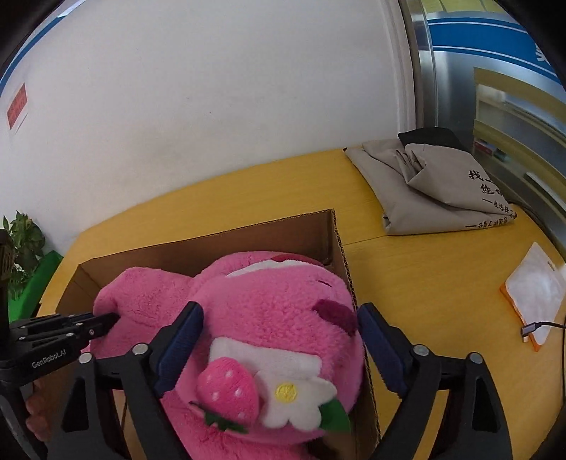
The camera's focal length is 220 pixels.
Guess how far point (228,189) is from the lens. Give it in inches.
20.2 in.
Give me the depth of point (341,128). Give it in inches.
21.5 in.
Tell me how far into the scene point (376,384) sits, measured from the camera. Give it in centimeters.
15.8 cm.
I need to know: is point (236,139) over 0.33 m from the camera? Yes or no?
Yes.
